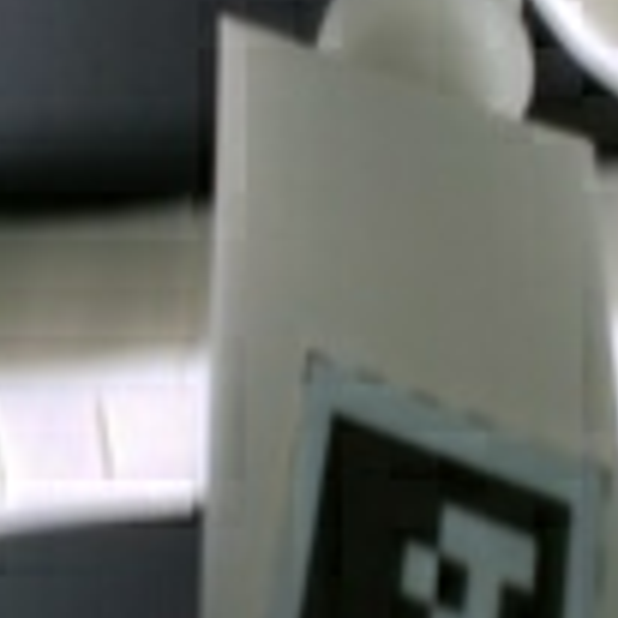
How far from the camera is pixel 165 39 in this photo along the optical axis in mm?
184

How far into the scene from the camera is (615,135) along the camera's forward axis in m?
0.191

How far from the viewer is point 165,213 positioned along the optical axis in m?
0.195

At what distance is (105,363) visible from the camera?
0.567 ft

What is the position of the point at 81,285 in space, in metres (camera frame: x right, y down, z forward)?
(-0.044, -0.003, 0.185)

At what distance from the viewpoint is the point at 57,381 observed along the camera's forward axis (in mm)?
173

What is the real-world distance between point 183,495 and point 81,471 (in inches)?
0.74

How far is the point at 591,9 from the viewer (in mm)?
152

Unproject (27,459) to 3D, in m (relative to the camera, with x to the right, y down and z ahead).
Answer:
(-0.052, 0.016, 0.177)

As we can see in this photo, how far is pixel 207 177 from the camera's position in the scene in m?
0.195

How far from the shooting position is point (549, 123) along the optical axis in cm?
19.0

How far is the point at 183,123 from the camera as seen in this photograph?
19.0 cm

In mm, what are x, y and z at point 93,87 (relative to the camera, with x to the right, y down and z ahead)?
(-42, -24, 188)
